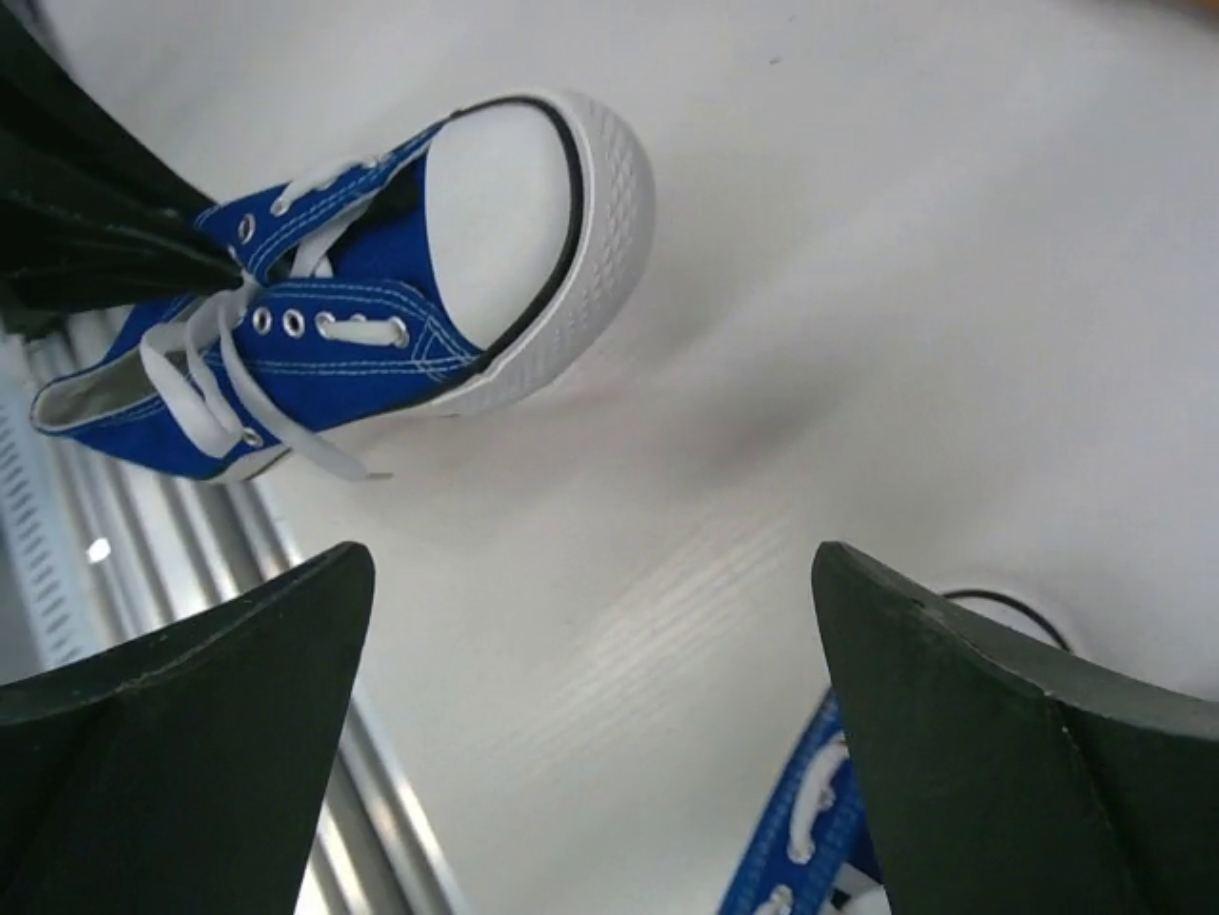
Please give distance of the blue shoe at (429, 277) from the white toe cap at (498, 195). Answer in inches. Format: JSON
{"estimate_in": 1.2}
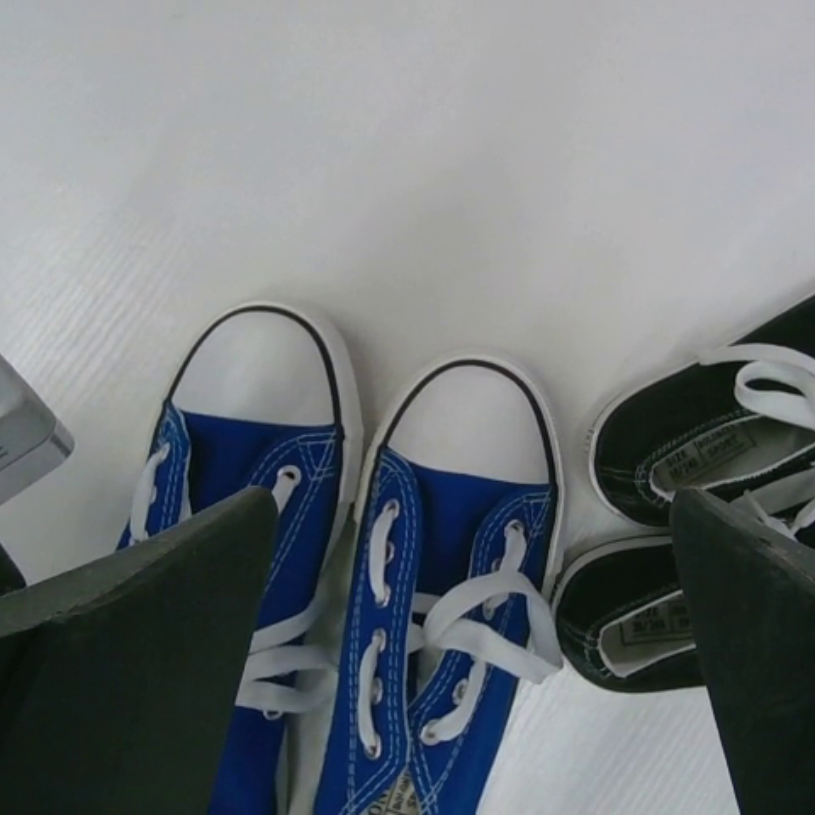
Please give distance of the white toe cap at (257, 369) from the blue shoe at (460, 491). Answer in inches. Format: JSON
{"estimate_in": 3.8}
